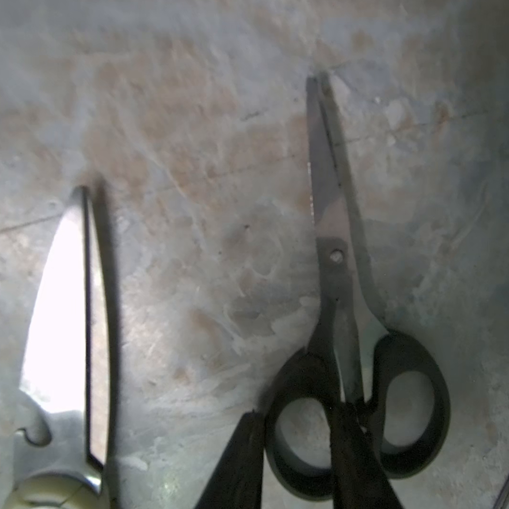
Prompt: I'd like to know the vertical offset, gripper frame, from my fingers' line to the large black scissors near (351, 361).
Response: The large black scissors near (351, 361) is 0.016 meters up.

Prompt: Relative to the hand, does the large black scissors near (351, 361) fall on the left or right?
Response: From what I can see, right.

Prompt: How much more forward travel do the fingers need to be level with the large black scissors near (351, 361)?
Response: 0.010 meters along the approach axis.

